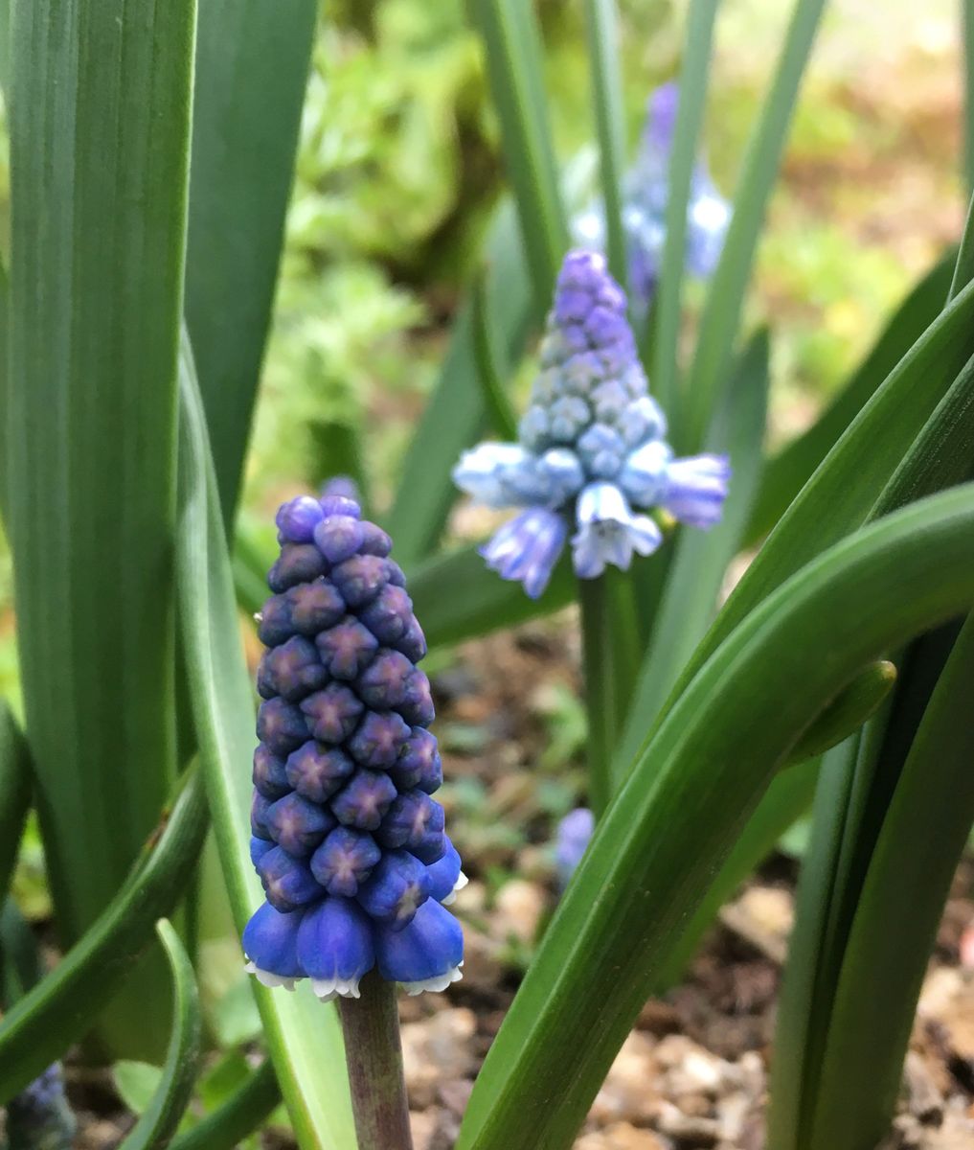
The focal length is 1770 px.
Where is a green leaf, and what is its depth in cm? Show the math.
Location: (703, 547)
Edge pixels: (621, 775), (765, 333)
Size in the image = sqrt((765 - 621)^2 + (775 - 333)^2) = 465 px
Actual size: about 4.9 cm
Depth = focal length * actual size / size in the image = 1770 * 4.9 / 465 = 18.7 cm
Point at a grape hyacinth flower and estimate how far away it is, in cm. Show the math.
Location: (345, 770)
Edge pixels: (330, 484), (358, 995)
Size in the image = sqrt((358 - 330)^2 + (995 - 484)^2) = 512 px
Actual size: about 3.4 cm
Depth = focal length * actual size / size in the image = 1770 * 3.4 / 512 = 11.8 cm
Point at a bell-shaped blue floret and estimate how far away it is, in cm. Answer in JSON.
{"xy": [421, 950], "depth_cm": 12.0}
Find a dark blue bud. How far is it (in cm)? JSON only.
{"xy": [335, 948], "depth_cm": 11.7}
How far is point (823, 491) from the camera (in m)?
0.130
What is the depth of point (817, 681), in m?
0.110
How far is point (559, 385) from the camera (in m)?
0.165
